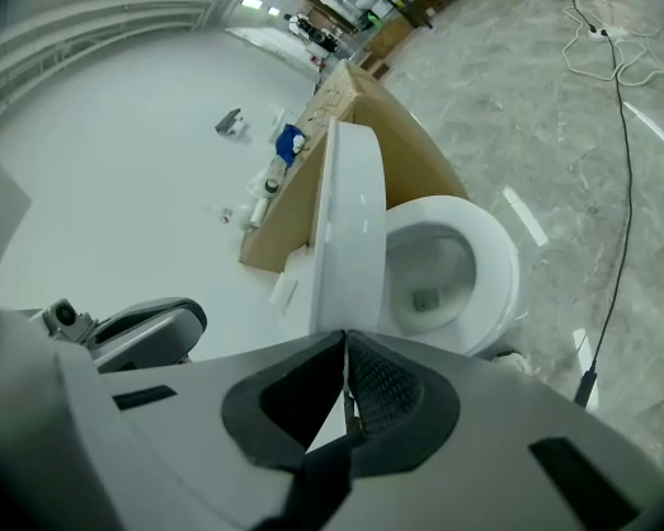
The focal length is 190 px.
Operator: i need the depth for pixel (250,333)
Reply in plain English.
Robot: Estimated at 77.5 cm.
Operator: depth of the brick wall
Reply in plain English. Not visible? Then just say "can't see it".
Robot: can't see it
